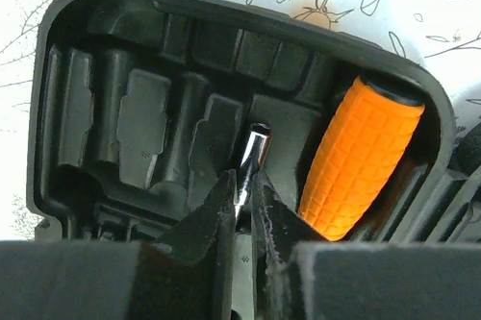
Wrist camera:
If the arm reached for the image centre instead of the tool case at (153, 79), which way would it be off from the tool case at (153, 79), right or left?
right
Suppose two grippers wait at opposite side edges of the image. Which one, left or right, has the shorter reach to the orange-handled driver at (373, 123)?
right
